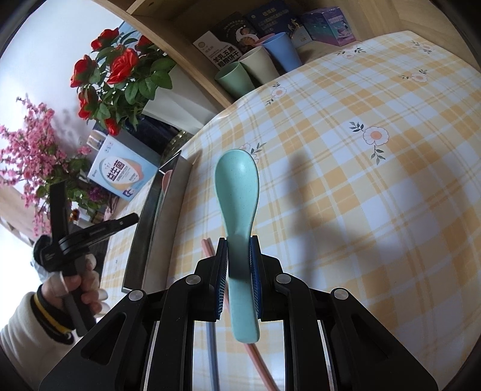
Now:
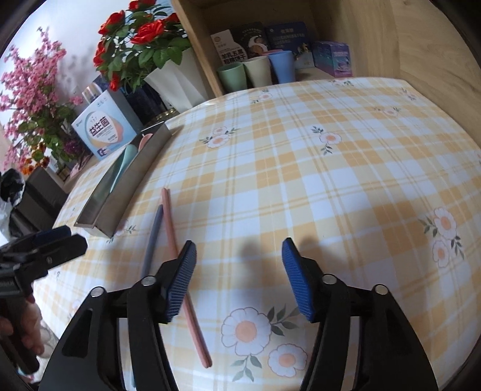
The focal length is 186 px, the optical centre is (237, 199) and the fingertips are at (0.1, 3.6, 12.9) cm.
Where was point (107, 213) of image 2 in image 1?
[151, 273]
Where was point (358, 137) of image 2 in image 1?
[404, 125]
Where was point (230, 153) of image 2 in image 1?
[265, 180]
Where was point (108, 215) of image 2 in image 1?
[153, 275]
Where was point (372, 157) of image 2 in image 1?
[428, 153]
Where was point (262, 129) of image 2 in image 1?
[293, 139]
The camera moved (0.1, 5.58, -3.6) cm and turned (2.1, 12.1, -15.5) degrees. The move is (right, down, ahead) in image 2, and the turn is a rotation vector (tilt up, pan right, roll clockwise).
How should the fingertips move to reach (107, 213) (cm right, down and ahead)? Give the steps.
Match in image 1: (151, 273)
Lens distortion: too large to triangulate
Estimated depth ~ 22.9 cm
Right of the camera ~ -19.4 cm
Down from the camera ~ 2.0 cm
Offset = (right, down, depth) - fingertips = (-19.4, 2.0, 22.9) - (0.1, 3.6, 12.9) = (-19.5, -1.6, 10.0) cm
If I closed now, would that point be between the fingertips? no
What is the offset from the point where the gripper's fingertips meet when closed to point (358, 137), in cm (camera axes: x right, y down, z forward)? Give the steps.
Match in image 1: (404, 125)
Lens distortion: too large to triangulate
Estimated depth ~ 19.9 cm
Right of the camera ~ 16.0 cm
Down from the camera ~ -8.3 cm
Offset = (right, down, depth) - fingertips = (16.0, -8.3, 19.9) - (0.1, 3.6, 12.9) = (15.9, -11.9, 7.0) cm
If I closed now, would that point be between the fingertips? no
